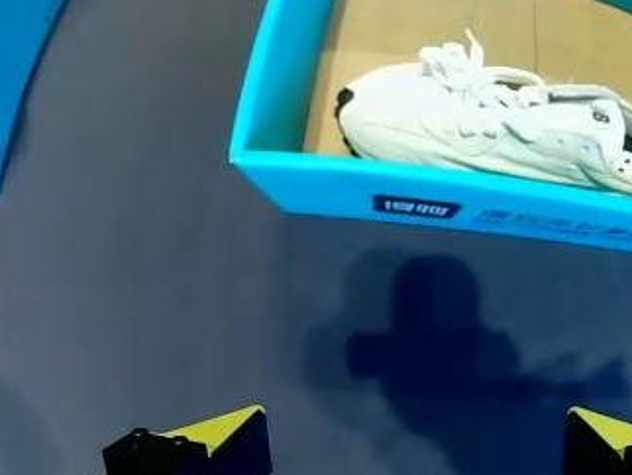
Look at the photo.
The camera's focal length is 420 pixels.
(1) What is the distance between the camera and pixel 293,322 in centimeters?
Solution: 34.3 cm
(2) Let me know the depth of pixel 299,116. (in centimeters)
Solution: 33.5 cm
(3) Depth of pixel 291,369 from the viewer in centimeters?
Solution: 33.9 cm
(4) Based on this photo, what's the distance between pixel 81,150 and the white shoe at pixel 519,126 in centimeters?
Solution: 42.8 cm
